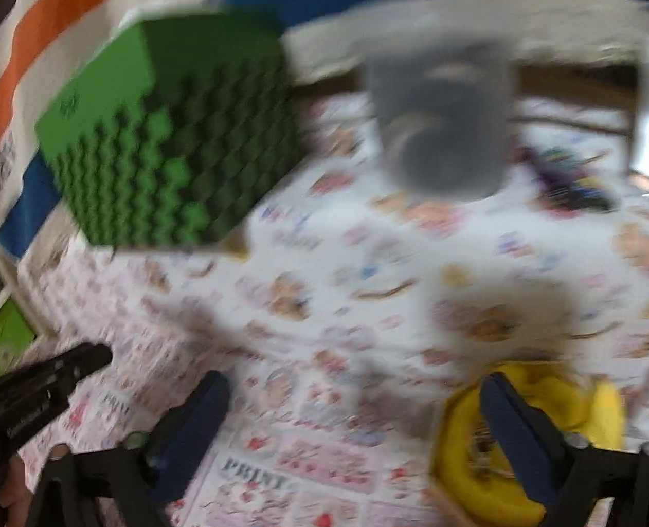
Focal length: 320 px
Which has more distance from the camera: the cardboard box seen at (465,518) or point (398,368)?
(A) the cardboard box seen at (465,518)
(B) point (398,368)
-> (B) point (398,368)
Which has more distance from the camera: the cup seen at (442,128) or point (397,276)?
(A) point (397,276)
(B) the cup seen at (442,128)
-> (A) point (397,276)
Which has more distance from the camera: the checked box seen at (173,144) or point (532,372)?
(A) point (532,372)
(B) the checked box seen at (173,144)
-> (A) point (532,372)
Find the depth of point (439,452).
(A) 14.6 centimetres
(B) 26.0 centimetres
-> (A) 14.6 centimetres
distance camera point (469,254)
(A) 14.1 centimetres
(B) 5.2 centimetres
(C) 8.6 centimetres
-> (A) 14.1 centimetres
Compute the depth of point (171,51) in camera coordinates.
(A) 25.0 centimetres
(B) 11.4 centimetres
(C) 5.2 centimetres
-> (B) 11.4 centimetres
